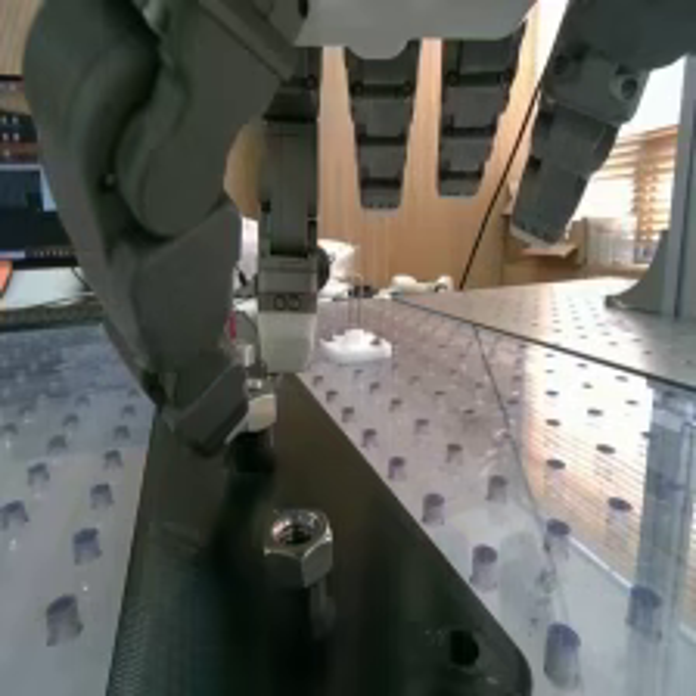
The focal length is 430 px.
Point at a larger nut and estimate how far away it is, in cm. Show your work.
Position in the image: (299, 548)
Edges: (265, 549), (330, 549)
Size in the image = 330 - 265 = 65 px
Real size ≈ 1.2 cm
Distance from the camera = focal length × real size / size in the image = 430 × 1.2 / 65 = 7.9 cm
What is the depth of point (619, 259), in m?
2.546
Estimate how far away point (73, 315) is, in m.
0.823
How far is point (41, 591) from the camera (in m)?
0.103
